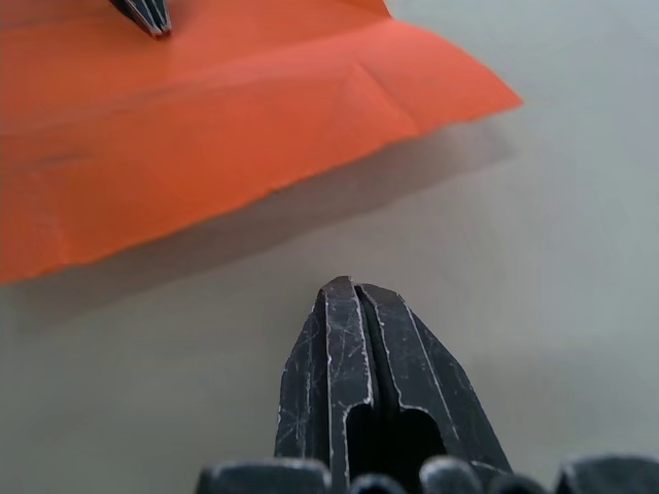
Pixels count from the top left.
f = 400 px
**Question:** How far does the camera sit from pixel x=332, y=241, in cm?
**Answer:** 10.9

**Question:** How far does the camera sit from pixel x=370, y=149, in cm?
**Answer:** 11.7

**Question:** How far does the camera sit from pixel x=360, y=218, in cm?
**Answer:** 11.4

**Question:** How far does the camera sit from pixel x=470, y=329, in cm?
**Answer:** 10.2

